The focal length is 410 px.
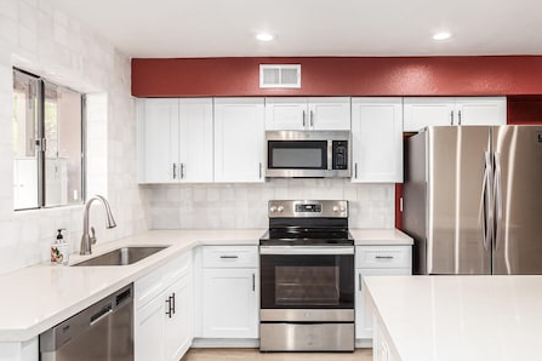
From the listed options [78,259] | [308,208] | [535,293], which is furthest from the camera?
[308,208]

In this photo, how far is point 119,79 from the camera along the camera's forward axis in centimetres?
342

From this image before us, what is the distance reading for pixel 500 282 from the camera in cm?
175

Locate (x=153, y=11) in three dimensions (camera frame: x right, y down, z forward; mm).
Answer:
(-717, -1043, 2605)

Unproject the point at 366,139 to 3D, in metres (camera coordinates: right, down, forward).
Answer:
(0.84, -0.35, 3.56)

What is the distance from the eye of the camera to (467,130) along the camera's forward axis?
290cm

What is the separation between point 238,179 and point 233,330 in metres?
1.25

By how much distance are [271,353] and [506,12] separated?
294 cm

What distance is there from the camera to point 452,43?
3.03 metres

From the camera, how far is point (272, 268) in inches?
129

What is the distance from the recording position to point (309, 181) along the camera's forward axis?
152 inches

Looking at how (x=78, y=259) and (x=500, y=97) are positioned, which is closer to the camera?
(x=78, y=259)

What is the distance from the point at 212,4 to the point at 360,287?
2.33 m

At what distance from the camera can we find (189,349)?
135 inches

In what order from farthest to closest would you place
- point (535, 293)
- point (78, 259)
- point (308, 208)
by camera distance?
point (308, 208)
point (78, 259)
point (535, 293)

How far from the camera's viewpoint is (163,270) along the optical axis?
2.67m

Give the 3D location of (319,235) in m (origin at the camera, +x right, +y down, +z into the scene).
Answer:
(0.43, 0.48, 3.56)

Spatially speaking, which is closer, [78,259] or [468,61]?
[78,259]

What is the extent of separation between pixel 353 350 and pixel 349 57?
7.86 ft

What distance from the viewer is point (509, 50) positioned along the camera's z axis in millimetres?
3166

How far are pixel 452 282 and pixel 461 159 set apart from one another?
1.39 metres

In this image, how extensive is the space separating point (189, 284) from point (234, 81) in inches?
66.8

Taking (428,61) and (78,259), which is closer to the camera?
(78,259)
